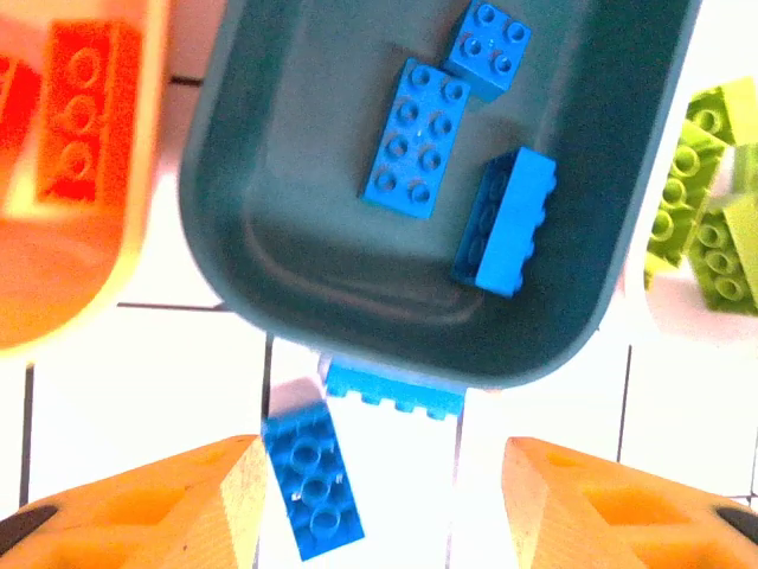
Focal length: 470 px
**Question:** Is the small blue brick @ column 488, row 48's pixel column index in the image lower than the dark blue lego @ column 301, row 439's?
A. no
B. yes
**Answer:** A. no

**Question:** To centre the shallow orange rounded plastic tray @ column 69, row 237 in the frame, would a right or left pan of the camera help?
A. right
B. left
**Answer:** B. left

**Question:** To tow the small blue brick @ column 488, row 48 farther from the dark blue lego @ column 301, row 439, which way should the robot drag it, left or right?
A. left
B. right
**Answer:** B. right

